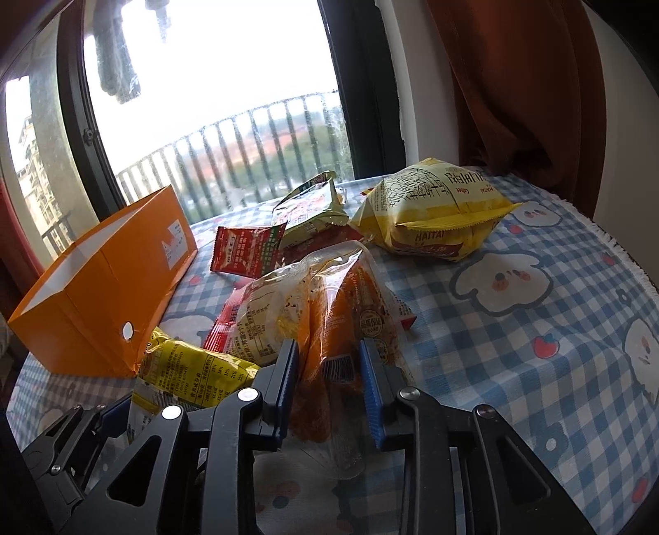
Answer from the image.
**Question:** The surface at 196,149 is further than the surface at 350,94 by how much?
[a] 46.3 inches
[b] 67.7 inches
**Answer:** [a] 46.3 inches

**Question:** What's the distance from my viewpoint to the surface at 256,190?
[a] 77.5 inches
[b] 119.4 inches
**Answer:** [a] 77.5 inches

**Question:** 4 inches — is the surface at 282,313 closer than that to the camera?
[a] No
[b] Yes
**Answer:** [a] No

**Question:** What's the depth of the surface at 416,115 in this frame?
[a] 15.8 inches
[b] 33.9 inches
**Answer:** [a] 15.8 inches

